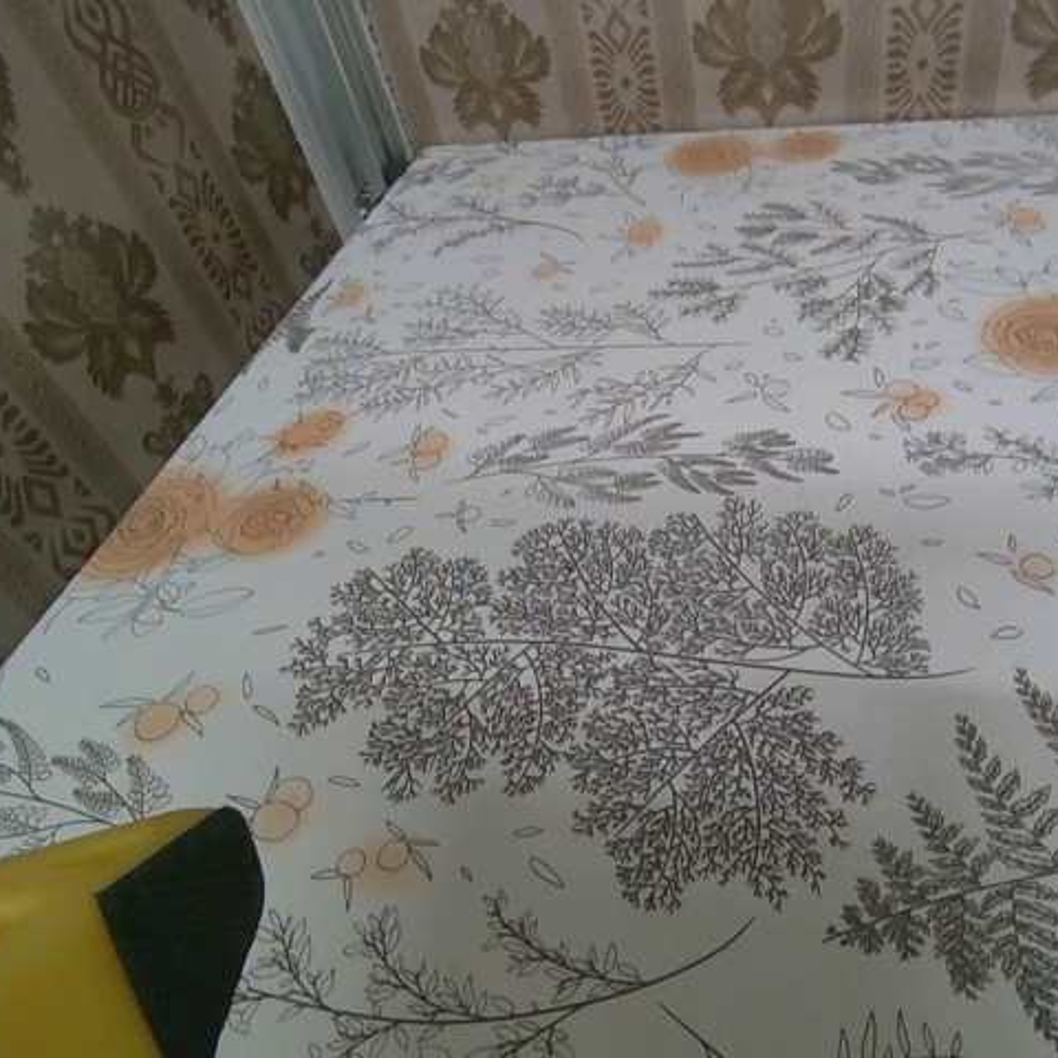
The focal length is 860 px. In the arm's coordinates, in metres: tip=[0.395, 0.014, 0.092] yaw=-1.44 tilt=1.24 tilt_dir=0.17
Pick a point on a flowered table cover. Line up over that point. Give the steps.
Flowered table cover: pixel (677, 589)
Where the gripper would land: (724, 1039)
Error right in the image ≈ -0.006 m
Error up in the image ≈ 0.100 m
Image right, in the arm's axes = (cos(yaw), sin(yaw)) = (cos(-1.44), sin(-1.44)) = (0.130, -0.991)
Image up, in the arm's axes = (-sin(yaw), cos(yaw)) = (0.991, 0.130)
Move = error right × image right + error up × image up = -0.006 × (0.130, -0.991) + 0.100 × (0.991, 0.130) = (0.098, 0.019) m
Target = tip + move = (0.395, 0.014) + (0.098, 0.019) = (0.493, 0.033) m
Distance to move = √(0.098² + 0.019²) = 0.100 m
Lined up before moving (within 0.02 m)? 0.100 ≥ 0.02, so no
